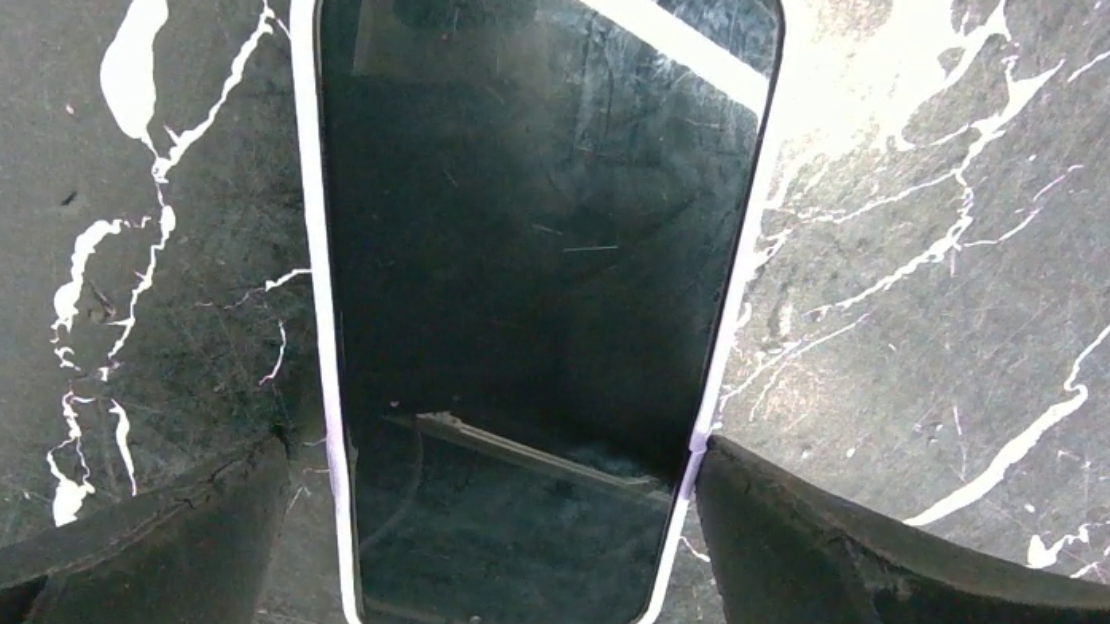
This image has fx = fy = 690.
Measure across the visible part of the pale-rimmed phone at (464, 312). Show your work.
Real size ≈ 7.5 cm
Edges: (317, 312), (736, 312)
Size in the image = 736 - 317 = 419 px
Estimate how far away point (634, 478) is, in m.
0.143
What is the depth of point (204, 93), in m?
0.111
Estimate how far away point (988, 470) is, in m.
0.163
